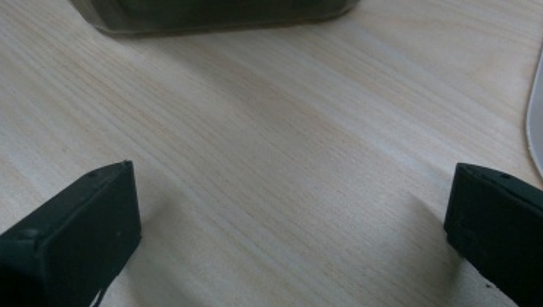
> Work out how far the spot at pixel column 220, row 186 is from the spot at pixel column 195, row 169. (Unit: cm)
Approx. 1.1 centimeters
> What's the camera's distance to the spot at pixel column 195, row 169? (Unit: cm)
Approx. 10.6 centimeters
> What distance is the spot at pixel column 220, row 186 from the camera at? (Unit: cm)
Approx. 10.3 centimeters
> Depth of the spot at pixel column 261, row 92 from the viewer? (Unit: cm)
Approx. 12.1 centimeters
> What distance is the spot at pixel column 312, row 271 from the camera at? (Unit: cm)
Approx. 9.3 centimeters
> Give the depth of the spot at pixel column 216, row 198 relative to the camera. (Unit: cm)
Approx. 10.2 centimeters
